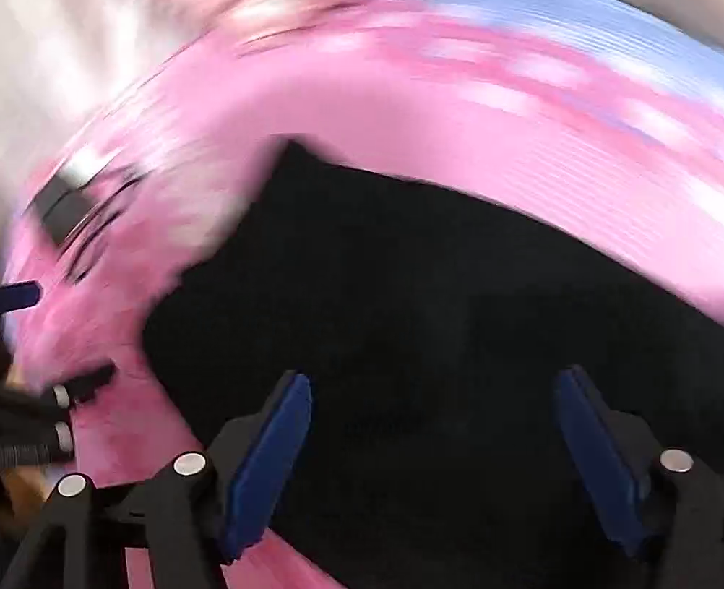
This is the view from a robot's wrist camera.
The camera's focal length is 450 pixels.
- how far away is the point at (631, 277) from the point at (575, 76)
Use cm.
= 20.3
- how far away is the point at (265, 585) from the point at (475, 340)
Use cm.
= 18.1
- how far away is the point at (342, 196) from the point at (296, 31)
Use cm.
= 28.7
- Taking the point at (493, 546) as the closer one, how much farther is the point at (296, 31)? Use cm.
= 26.9
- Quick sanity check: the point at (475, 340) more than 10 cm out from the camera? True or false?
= true
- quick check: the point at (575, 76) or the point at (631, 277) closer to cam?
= point at (631, 277)
